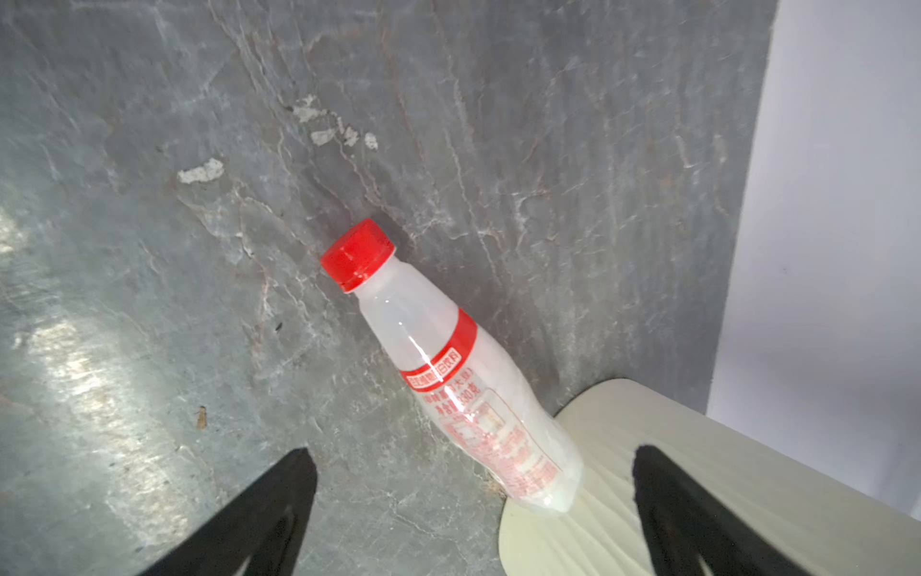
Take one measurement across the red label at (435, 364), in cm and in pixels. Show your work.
Actual span: about 4.4 cm
Edge pixels: (413, 389), (474, 322)
Span in pixels = sqrt((474 - 413)^2 + (389 - 322)^2) = 91 px
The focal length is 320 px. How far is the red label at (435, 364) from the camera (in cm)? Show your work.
Distance = focal length * actual span / span in pixels = 320 * 4.4 / 91 = 15.5 cm
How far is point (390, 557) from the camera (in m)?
0.23
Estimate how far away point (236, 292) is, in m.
0.14
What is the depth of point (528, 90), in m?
0.19
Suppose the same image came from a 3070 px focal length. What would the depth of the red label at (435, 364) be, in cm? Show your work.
Distance = focal length * actual span / span in pixels = 3070 * 4.4 / 91 = 148.4 cm
